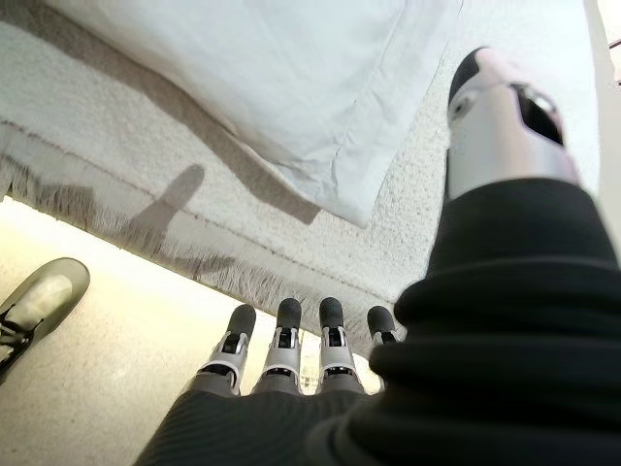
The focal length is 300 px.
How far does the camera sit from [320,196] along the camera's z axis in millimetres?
258

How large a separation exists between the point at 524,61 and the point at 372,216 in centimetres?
21.4

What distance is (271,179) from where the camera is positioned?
0.865 ft

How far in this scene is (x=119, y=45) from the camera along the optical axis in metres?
0.18

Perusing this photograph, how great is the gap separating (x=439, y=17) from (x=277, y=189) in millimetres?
182

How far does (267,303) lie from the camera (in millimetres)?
354

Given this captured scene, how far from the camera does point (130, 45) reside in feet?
0.59

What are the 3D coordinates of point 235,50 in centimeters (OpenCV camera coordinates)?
(-4.7, -11.9, 18.8)

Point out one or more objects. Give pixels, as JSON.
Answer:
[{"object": "rough white blanket", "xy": [412, 175]}]

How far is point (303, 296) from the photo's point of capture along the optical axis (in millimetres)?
342

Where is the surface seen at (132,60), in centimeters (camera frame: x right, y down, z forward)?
(-11.7, -11.8, 19.6)

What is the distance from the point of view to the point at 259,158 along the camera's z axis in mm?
245

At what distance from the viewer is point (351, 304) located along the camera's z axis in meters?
0.36
